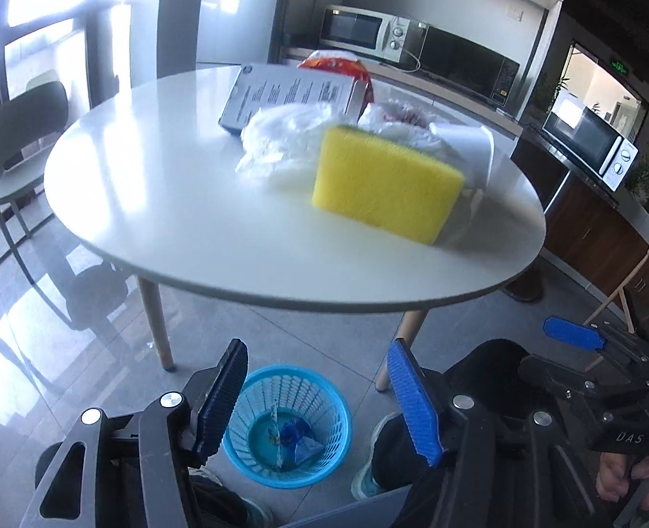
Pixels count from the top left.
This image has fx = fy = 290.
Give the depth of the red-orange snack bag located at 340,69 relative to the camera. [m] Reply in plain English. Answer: The distance from the camera to the red-orange snack bag located at 340,69 is 0.272 m.
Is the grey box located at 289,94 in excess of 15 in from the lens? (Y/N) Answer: N.
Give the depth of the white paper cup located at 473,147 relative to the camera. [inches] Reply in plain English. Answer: The camera sees the white paper cup located at 473,147 at a depth of 8.7 in.
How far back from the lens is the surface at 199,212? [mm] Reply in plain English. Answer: In this image, the depth of the surface at 199,212 is roughly 175 mm.
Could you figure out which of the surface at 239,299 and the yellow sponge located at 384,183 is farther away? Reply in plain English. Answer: Ranking the surface at 239,299 and the yellow sponge located at 384,183 by depth, the farther comes out as the yellow sponge located at 384,183.
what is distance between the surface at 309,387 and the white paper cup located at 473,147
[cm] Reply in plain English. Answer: Between the surface at 309,387 and the white paper cup located at 473,147, the distance is 58.1 cm.
